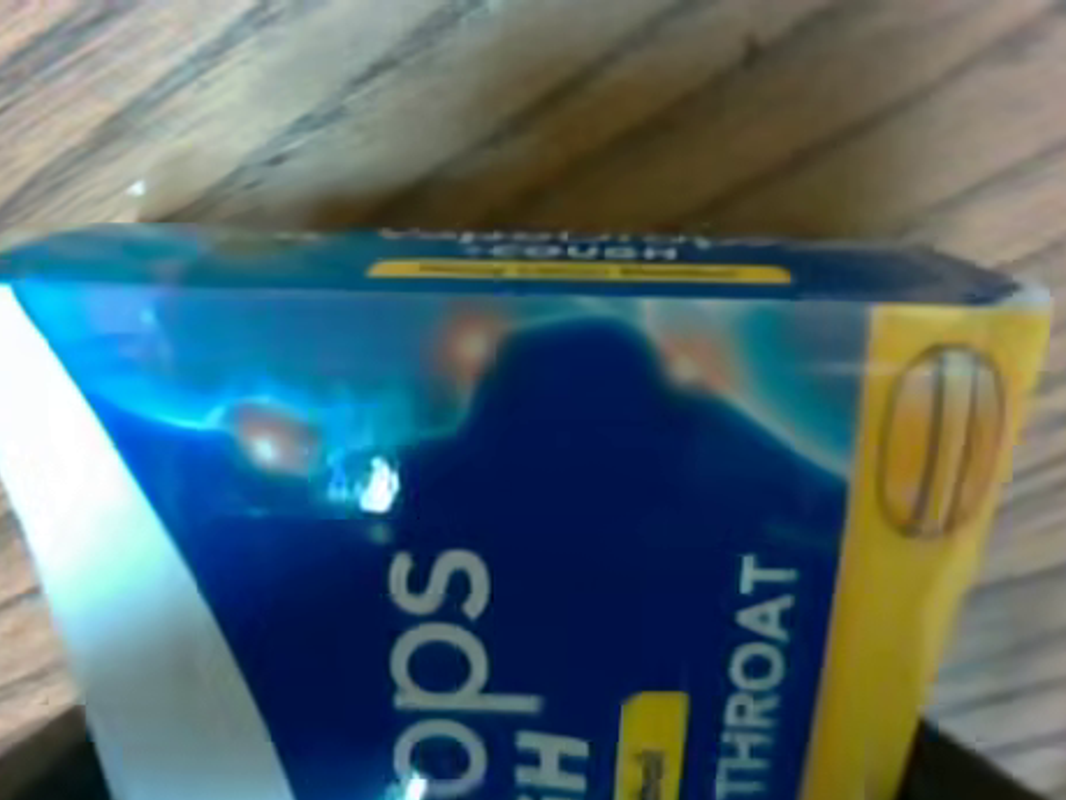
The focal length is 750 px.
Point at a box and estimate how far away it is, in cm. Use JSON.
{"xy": [561, 511], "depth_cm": 5.4}
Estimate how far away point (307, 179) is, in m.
0.08
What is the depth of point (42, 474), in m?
0.06
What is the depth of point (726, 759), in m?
0.06
